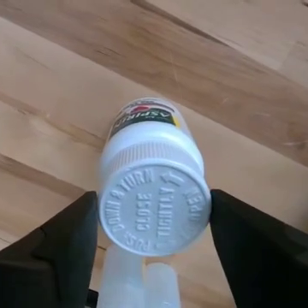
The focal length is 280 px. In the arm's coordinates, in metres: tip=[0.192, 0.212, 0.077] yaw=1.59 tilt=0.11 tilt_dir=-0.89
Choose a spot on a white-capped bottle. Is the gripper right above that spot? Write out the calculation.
White-capped bottle: pixel (152, 201)
Where the gripper would land: (157, 201)
Offset right in the image ~ -0.002 m
Offset up in the image ~ 0.006 m
Image right, in the arm's axes = (cos(yaw), sin(yaw)) = (cos(1.59), sin(1.59)) = (-0.019, 1.000)
Image up, in the arm's axes = (-sin(yaw), cos(yaw)) = (-1.000, -0.019)
Move = offset right * image right + offset up * image up = -0.002 * (-0.019, 1.000) + 0.006 * (-1.000, -0.019) = (-0.006, -0.002) m
Target = tip + move = (0.192, 0.212) + (-0.006, -0.002) = (0.186, 0.210) m
Length of the move = sqrt((-0.006)**2 + (-0.002)**2) = 0.006 m
Lined up (within 0.02 m)? 0.006 < 0.02, so yes
